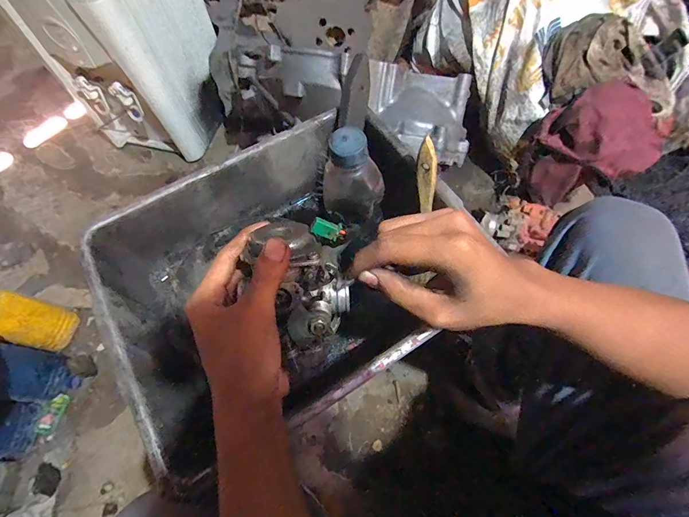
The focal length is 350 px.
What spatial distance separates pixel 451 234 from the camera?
0.230 meters

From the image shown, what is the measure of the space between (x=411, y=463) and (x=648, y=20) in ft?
3.483

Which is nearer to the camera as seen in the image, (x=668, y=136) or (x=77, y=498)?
(x=77, y=498)

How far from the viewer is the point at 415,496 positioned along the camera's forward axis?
685 mm

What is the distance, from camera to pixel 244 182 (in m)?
0.466

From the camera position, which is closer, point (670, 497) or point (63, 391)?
point (670, 497)

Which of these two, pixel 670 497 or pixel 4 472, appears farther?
pixel 4 472

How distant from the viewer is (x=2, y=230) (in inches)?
37.39

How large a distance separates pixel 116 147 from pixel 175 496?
1088mm

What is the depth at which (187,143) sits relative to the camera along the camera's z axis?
979mm

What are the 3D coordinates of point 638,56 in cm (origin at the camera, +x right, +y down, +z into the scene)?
(62.7, -43.1, 75.7)

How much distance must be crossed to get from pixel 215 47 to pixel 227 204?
2.330 ft

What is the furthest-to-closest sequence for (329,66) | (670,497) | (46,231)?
(46,231) → (329,66) → (670,497)

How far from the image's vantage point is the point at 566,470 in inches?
15.96

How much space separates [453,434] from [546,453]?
13.12 inches

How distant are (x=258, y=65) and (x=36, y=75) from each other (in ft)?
3.459

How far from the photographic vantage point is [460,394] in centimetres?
74.6

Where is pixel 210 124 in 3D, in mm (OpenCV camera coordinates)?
(-391, -393, 1036)

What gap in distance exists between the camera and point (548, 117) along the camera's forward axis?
77.1cm

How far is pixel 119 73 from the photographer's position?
793 millimetres

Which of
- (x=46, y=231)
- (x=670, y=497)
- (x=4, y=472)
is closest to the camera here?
(x=670, y=497)

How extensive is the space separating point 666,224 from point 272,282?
0.421 m

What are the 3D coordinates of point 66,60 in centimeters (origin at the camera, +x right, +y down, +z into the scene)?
(-62.5, -44.6, 79.9)
